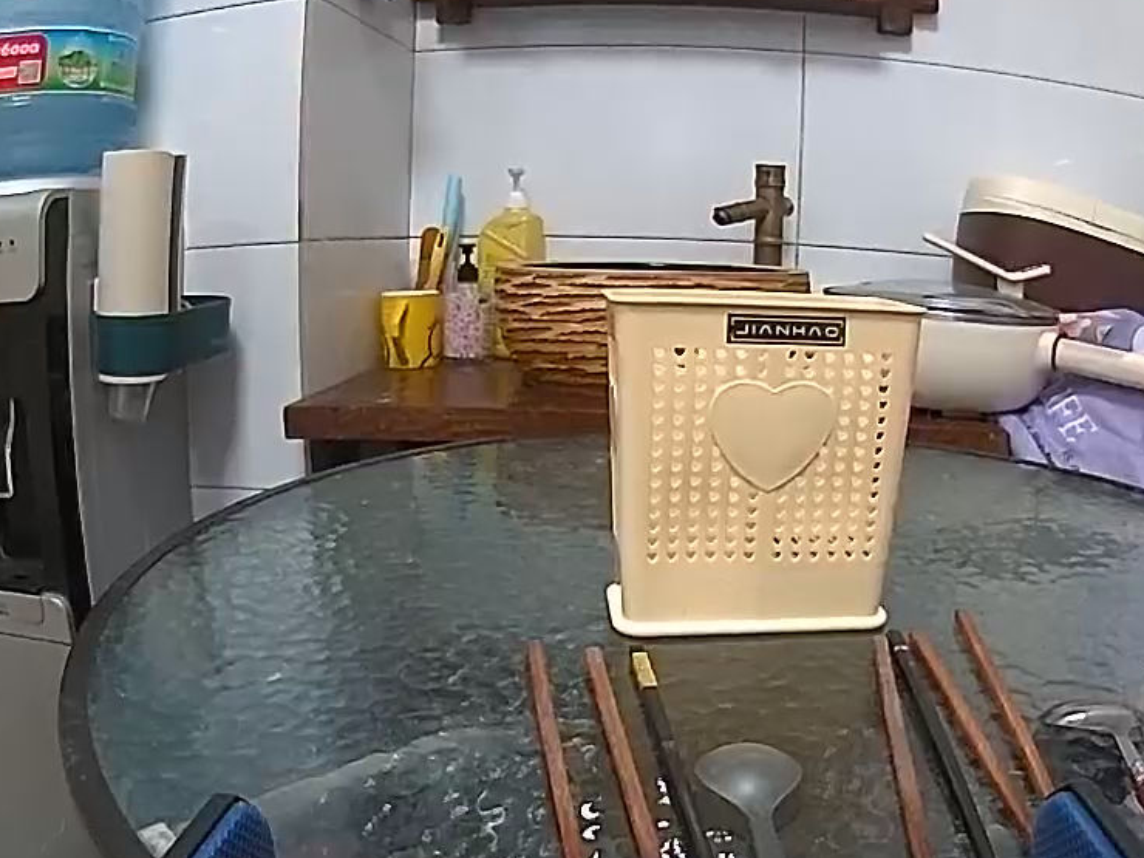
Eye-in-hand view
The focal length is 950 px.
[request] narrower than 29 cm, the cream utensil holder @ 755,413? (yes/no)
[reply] yes
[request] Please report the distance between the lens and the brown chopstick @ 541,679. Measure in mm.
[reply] Estimated at 386 mm.
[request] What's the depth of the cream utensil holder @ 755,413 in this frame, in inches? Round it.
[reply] Depth: 16 in.
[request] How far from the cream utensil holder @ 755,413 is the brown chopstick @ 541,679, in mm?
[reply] About 147 mm apart.
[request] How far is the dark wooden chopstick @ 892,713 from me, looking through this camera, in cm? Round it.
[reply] Its depth is about 36 cm.
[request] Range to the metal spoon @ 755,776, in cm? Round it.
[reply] 32 cm.
